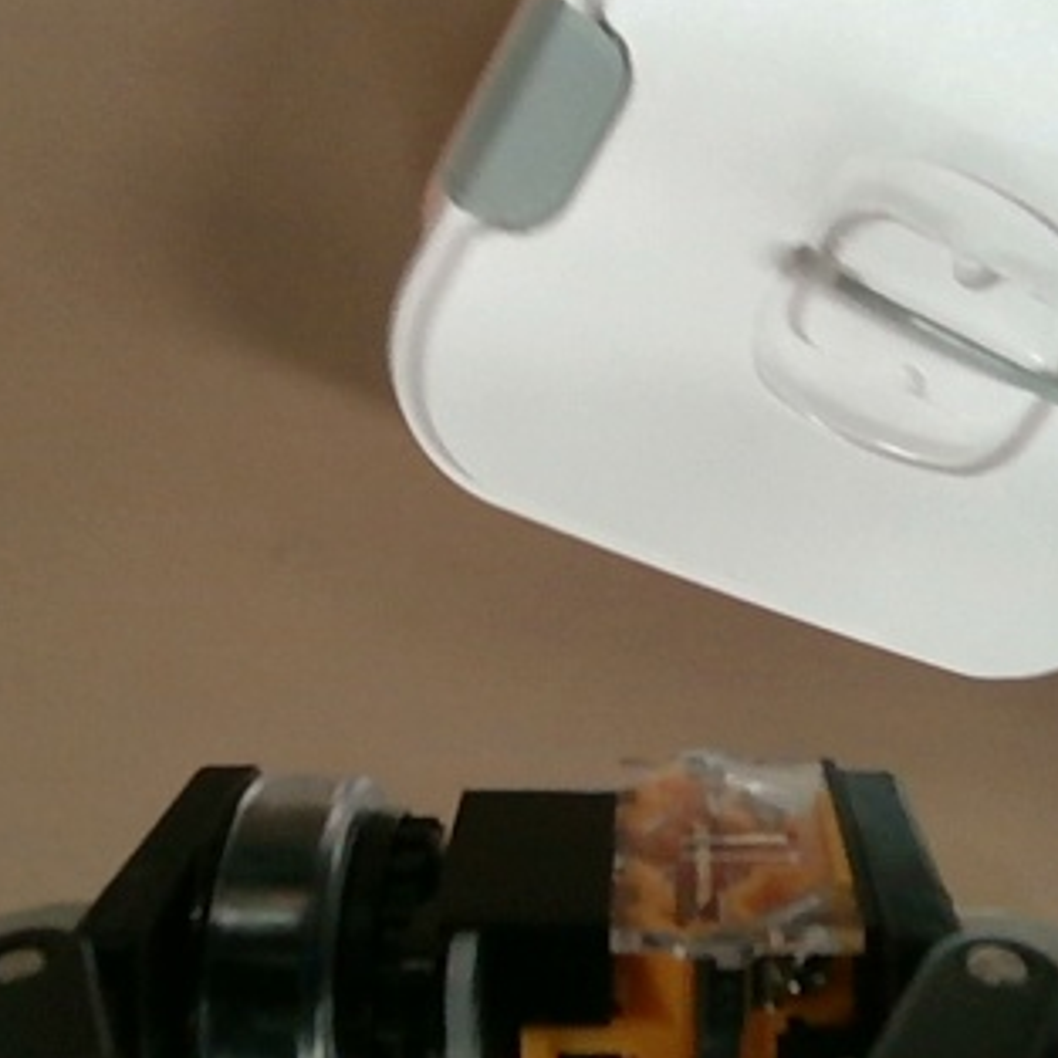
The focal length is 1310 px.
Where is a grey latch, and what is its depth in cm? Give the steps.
Pixel: (542, 113)
Endpoints: (481, 219), (593, 22)
Size in pixels = √((593 − 481)² + (219 − 22)²) = 227 px
True size ≈ 6.4 cm
Distance from the camera = focal length × true size ÷ size in pixels = 1310 × 6.4 ÷ 227 = 36.9 cm
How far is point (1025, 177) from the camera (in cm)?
42.5
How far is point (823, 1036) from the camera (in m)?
0.118
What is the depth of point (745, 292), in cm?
41.5
